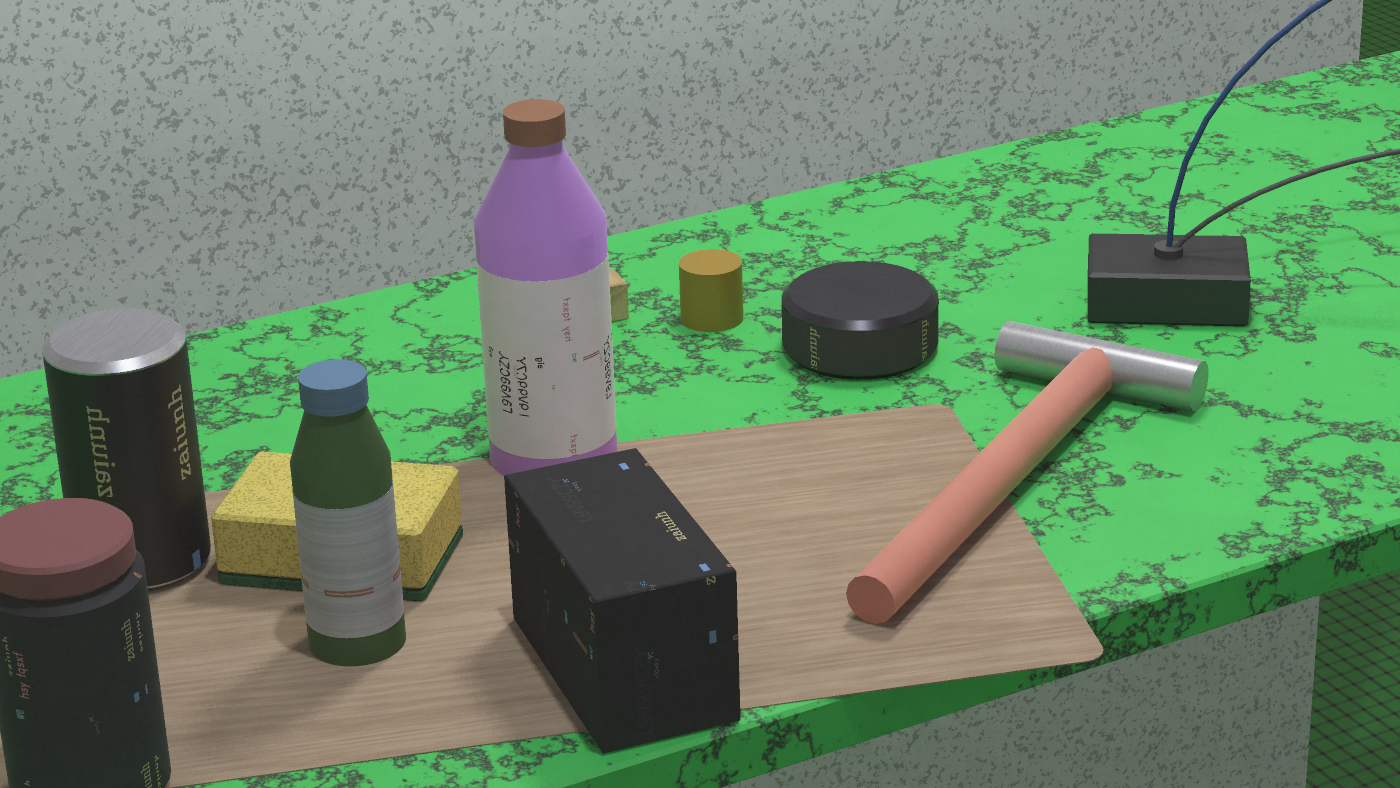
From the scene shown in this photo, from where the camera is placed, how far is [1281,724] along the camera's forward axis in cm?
249.9

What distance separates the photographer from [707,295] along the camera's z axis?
1650mm

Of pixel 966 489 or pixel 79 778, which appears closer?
pixel 79 778

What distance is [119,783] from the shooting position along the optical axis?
4.058ft

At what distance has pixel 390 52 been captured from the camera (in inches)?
73.55

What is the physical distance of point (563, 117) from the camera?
4.744ft

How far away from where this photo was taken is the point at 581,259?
57.35 inches

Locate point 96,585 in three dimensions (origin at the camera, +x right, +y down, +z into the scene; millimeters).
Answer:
(-242, 77, 1199)

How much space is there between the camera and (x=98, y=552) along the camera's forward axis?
1.199m

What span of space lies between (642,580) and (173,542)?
26.8 cm

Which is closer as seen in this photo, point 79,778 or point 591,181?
point 79,778

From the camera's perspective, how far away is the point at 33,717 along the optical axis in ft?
3.996

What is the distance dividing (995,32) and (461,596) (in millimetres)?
821

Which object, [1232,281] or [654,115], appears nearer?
[1232,281]

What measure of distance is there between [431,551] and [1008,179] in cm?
57.5

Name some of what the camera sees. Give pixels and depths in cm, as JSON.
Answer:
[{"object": "can", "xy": [860, 320], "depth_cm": 158.6}]

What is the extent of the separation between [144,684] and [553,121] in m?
0.361

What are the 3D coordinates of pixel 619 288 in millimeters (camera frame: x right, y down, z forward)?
(-45, -59, 1667)
